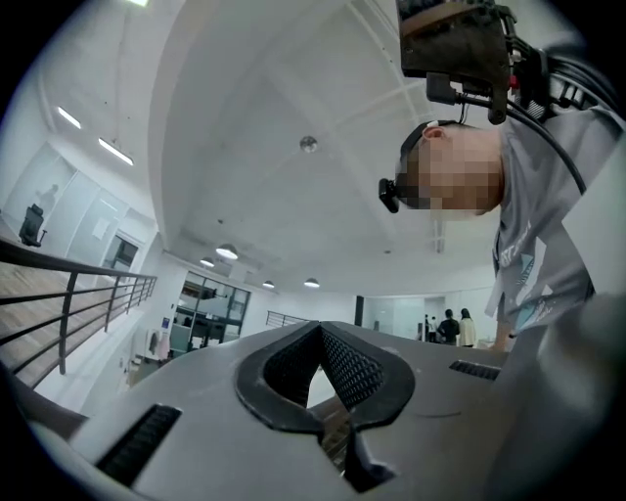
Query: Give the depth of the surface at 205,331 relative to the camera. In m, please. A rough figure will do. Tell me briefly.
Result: 6.1 meters, roughly.
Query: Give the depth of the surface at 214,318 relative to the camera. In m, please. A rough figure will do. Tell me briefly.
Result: 6.6 meters, roughly.
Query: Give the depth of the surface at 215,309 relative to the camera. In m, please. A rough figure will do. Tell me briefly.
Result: 6.8 meters, roughly.
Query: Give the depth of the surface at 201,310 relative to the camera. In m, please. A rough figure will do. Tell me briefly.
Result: 6.2 meters, roughly.
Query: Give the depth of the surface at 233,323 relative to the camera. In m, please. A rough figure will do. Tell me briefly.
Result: 7.3 meters, roughly.
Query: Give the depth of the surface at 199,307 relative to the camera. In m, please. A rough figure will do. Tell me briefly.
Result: 6.1 meters, roughly.
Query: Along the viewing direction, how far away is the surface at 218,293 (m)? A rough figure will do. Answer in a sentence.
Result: The surface at 218,293 sits about 7.1 meters away.
